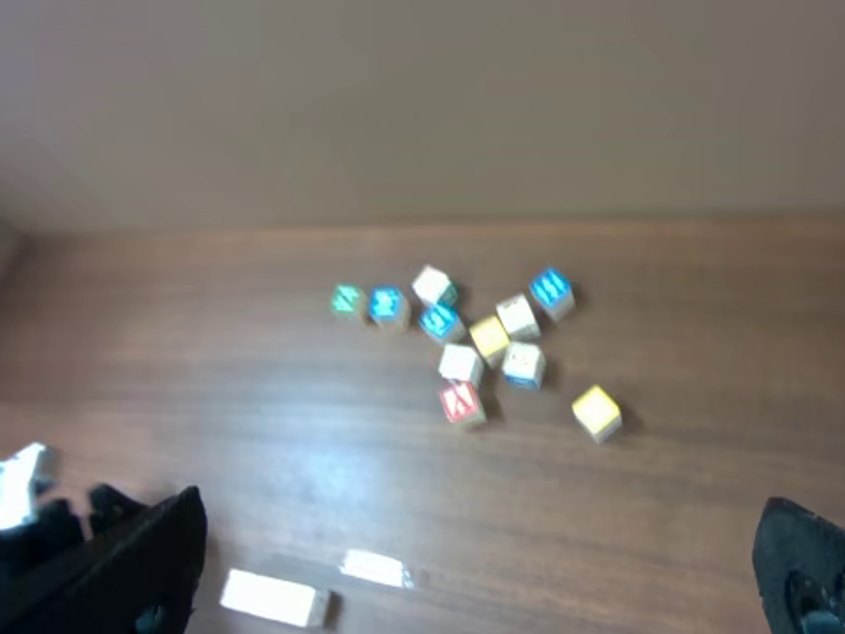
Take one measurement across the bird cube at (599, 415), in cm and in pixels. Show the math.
Actual span ~ 3.9 cm
Edges: (583, 396), (613, 431)
Span in pixels = sqrt((613 - 583)**2 + (431 - 396)**2) = 46 px
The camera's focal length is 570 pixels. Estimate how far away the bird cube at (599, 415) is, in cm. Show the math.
Depth = focal length * actual span / span in pixels = 570 * 3.9 / 46 = 48.3 cm
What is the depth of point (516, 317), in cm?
55.7
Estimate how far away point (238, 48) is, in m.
0.507
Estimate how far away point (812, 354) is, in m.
0.495
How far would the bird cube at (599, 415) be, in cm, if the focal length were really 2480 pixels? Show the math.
Depth = focal length * actual span / span in pixels = 2480 * 3.9 / 46 = 210.3 cm
